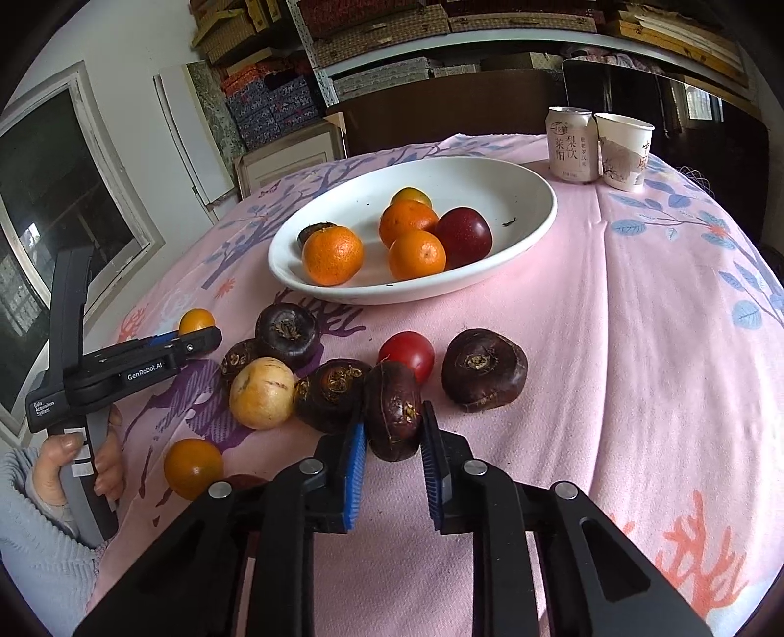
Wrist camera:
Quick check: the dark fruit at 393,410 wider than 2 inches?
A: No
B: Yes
A: No
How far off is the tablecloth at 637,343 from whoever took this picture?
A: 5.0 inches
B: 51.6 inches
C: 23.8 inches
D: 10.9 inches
A: 5.0 inches
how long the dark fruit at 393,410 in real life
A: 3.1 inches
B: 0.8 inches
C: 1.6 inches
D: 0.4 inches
C: 1.6 inches
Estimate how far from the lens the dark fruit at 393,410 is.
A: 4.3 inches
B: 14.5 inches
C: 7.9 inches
A: 4.3 inches
